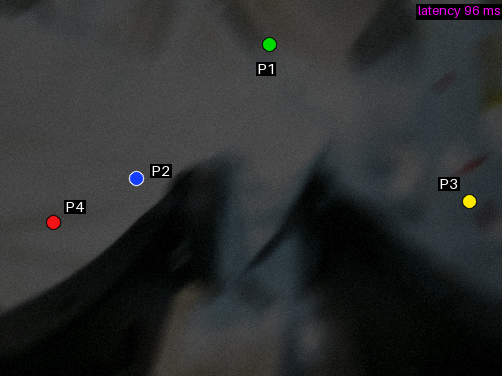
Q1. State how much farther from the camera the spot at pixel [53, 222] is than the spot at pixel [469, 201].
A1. 40 mm.

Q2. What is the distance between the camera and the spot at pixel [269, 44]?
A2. 109 mm.

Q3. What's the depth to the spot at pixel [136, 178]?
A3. 126 mm.

